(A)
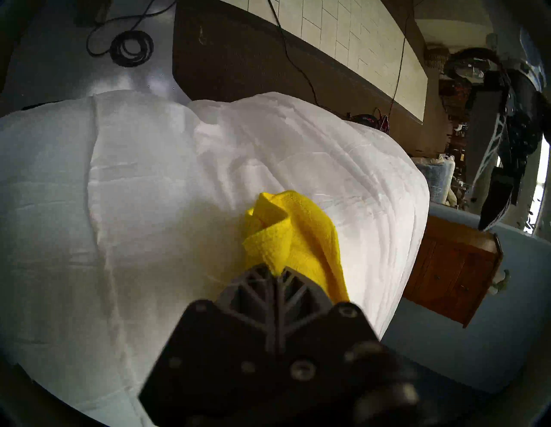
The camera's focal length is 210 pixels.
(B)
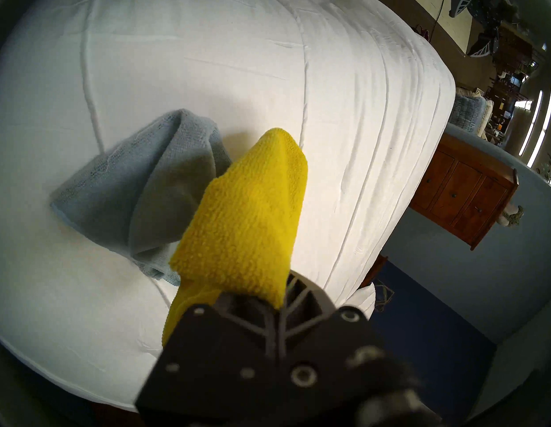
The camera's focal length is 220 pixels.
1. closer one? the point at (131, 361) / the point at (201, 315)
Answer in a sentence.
The point at (201, 315) is in front.
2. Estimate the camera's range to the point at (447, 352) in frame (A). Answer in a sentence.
It's 166.0 centimeters away.
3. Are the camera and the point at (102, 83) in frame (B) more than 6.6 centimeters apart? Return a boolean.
True
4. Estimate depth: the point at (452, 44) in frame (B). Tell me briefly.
Around 234.8 centimeters.
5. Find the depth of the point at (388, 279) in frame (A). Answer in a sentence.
That's 34.8 centimeters.
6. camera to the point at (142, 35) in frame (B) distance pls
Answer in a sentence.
It's about 12.9 centimeters away.
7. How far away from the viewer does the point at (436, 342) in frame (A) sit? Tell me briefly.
Somewhere near 175.1 centimeters.
